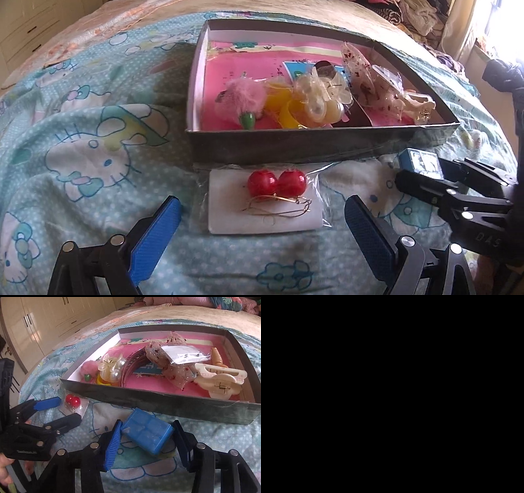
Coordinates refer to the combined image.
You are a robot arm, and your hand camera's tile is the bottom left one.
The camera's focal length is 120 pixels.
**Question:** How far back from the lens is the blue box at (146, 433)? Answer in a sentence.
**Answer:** In camera coordinates, the blue box at (146, 433) has a depth of 10.0 cm.

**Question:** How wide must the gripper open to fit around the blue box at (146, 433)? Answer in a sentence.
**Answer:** The width of the blue box at (146, 433) is 3.0 cm.

